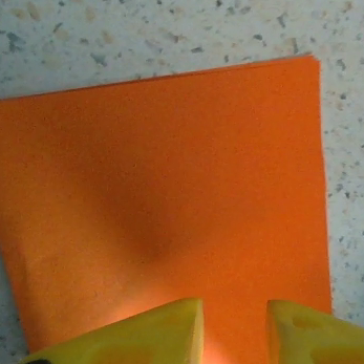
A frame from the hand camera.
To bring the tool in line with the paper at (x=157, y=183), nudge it left.
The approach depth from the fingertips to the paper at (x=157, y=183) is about 2cm.
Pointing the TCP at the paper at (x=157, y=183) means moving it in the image up.
